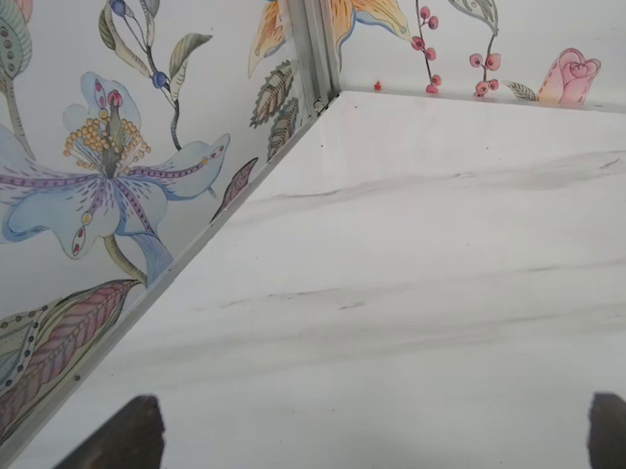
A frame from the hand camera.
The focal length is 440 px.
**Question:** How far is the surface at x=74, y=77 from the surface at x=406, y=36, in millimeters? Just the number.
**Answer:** 317

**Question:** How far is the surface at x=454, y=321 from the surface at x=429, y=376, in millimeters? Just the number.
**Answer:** 34

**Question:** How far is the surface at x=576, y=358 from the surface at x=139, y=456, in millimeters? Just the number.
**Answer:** 201

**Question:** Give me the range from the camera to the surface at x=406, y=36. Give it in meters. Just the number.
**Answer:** 0.457

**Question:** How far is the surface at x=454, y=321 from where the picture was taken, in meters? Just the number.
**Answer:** 0.243

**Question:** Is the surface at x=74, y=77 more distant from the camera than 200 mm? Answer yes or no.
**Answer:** yes

